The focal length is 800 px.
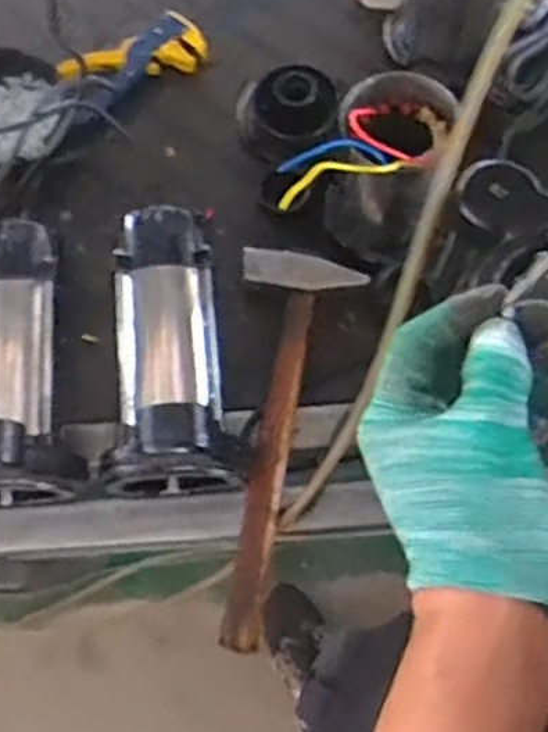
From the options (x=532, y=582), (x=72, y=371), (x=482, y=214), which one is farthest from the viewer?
(x=72, y=371)

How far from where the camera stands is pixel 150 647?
4.706 feet

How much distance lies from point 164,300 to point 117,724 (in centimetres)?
98.3

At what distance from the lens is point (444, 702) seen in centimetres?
34.5

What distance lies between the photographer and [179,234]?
2.209 ft

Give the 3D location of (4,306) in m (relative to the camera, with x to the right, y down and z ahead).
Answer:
(-0.229, -0.051, 0.661)

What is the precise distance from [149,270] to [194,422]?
0.509 feet

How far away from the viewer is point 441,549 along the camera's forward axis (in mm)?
352

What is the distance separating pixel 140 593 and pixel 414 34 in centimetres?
97.9

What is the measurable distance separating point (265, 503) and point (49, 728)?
944 mm

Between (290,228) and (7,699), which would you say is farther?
(7,699)

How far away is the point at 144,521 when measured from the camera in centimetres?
70.7

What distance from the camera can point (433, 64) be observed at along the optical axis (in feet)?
2.536

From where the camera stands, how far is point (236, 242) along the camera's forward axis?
77.5 centimetres

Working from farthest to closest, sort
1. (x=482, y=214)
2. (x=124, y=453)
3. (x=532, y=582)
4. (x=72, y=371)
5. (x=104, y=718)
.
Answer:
(x=104, y=718) → (x=72, y=371) → (x=124, y=453) → (x=482, y=214) → (x=532, y=582)

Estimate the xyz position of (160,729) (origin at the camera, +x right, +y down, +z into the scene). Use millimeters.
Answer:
(-192, 576, 1402)

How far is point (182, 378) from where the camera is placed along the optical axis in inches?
26.46

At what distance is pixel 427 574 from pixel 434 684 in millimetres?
40

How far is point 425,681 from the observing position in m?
0.349

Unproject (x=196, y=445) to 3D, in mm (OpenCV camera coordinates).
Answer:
(-55, 51, 563)

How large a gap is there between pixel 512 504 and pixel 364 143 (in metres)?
0.326

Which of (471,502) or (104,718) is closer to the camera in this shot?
(471,502)

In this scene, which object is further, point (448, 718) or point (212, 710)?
point (212, 710)
